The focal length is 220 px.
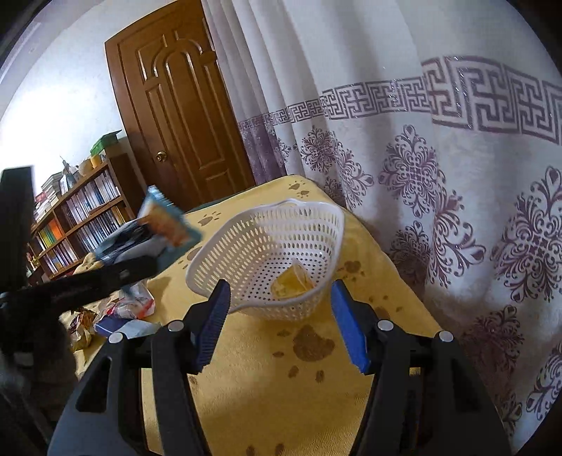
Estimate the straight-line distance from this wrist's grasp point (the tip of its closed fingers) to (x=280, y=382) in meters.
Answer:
0.111

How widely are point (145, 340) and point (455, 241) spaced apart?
0.696 feet

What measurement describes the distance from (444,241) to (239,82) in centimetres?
105.9

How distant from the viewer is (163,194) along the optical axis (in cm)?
138.8

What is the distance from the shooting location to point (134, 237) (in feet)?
0.519

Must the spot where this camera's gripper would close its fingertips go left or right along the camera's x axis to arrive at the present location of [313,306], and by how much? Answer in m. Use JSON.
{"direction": "right", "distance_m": 0.031}

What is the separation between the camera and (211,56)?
3.326 feet

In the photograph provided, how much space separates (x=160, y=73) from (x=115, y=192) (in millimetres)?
867

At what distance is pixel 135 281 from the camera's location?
0.456 feet

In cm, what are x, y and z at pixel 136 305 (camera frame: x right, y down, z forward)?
(-21.8, 11.7, 26.3)

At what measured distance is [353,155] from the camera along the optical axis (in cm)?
29.8

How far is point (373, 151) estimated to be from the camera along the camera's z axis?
0.275m

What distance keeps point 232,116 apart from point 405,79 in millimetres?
1259

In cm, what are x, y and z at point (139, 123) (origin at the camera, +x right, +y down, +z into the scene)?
(-95.3, -72.7, 112.3)

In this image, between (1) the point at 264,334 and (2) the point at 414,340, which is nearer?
(2) the point at 414,340

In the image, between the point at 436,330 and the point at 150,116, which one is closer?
the point at 436,330

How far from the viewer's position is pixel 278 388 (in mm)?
158

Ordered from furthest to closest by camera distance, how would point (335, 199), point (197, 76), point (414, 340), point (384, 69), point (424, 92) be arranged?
point (197, 76) > point (335, 199) > point (384, 69) > point (424, 92) > point (414, 340)

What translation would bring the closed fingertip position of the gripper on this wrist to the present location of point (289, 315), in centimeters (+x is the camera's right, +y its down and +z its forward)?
(0.9, 4.5, 6.3)

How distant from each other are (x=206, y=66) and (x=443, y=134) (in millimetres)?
1482

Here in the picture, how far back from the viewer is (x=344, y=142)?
30.1cm

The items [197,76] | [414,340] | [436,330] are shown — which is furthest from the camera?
[197,76]

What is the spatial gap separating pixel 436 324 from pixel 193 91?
5.079 ft

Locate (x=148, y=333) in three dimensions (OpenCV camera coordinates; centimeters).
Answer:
(-17.9, 14.3, 23.1)

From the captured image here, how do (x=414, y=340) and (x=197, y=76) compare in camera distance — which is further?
(x=197, y=76)

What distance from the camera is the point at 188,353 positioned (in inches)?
2.59

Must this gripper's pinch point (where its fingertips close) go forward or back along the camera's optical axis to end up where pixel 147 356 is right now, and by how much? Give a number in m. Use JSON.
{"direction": "back", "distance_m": 0.068}
